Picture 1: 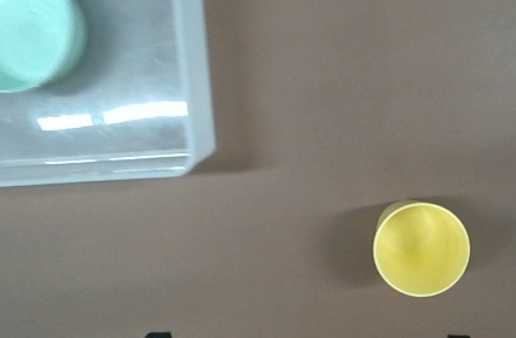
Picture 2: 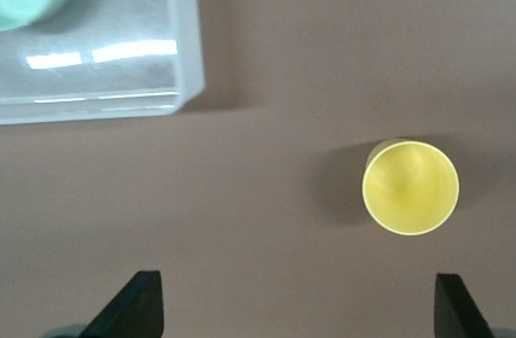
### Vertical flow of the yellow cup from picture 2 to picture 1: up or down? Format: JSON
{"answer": "down"}

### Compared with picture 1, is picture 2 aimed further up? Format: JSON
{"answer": "no"}

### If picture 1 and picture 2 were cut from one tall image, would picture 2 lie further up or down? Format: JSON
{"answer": "down"}

